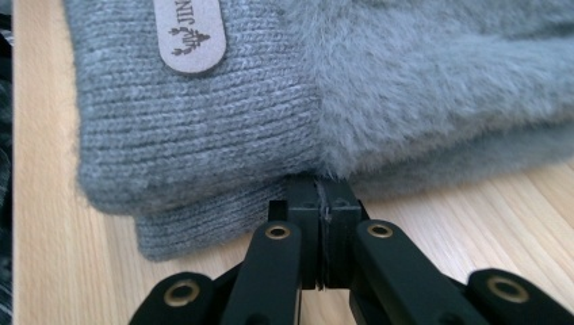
Taking depth into account, the tan label at (188,34) and the knit at (312,144) are 1.8 inches apart.
The distance from the camera to the point at (547,138) comes out to 4.1 inches.
The distance between the lens and the tan label at (188,34) is 3.2 inches.
Comparing the point at (524,241) with the knit at (312,144), the nearer to the camera is the knit at (312,144).
Measured point to point, the point at (253,44) and the point at (38,186) are 4.8 inches apart.
